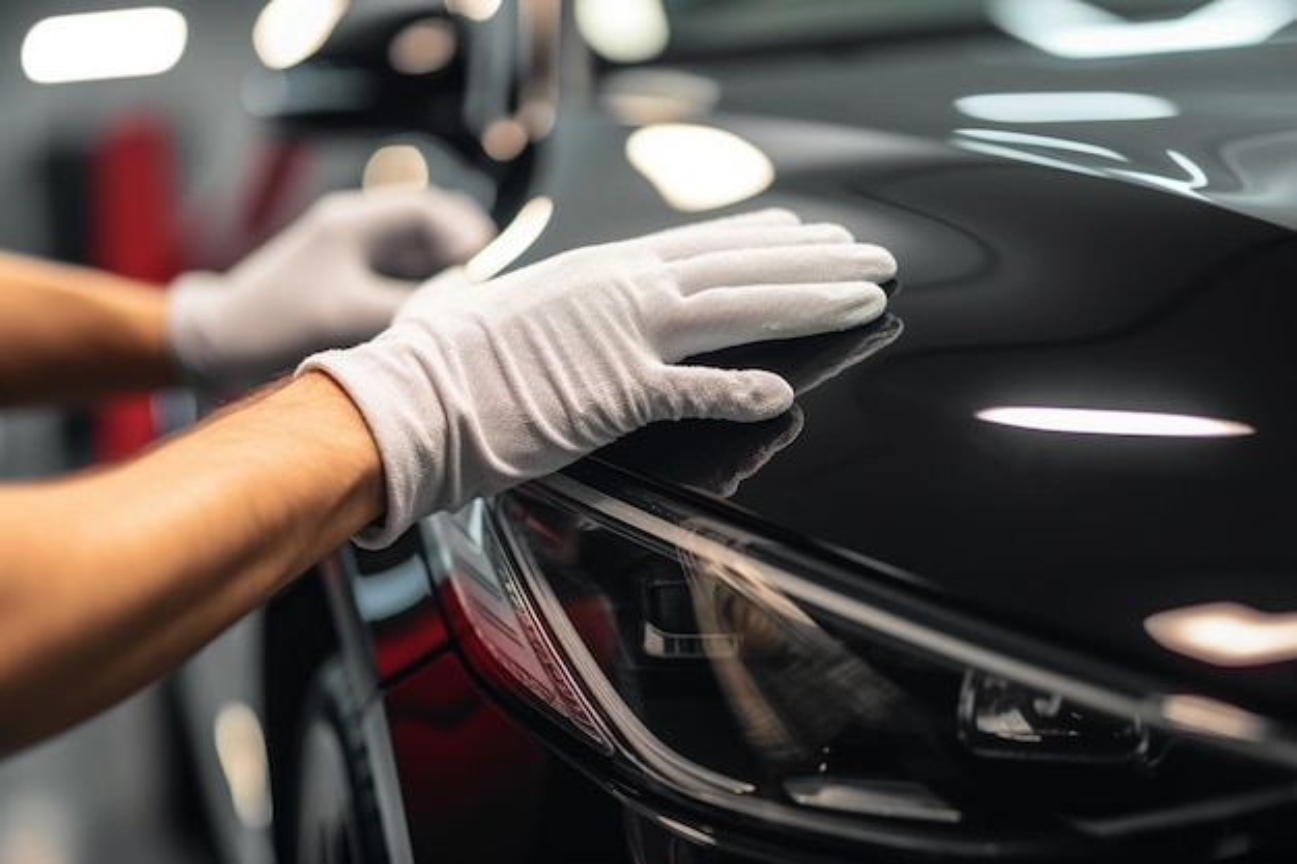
Estimate the camera's range to the glove cuff at x=394, y=434. Give it in inches. Reply in plain English. Answer: The camera is separated from the glove cuff at x=394, y=434 by 36.9 in.
how far away is the surface at x=376, y=216 from the camera in this shot
Give it in inches. Reply in plain English. Answer: The distance between the camera and the surface at x=376, y=216 comes out to 55.4 in.
Identify whichever of the surface at x=1177, y=637 and the surface at x=1173, y=177 lies farther from the camera. Reply in plain English. Answer: Looking at the surface at x=1177, y=637 and the surface at x=1173, y=177, the one further back is the surface at x=1173, y=177.
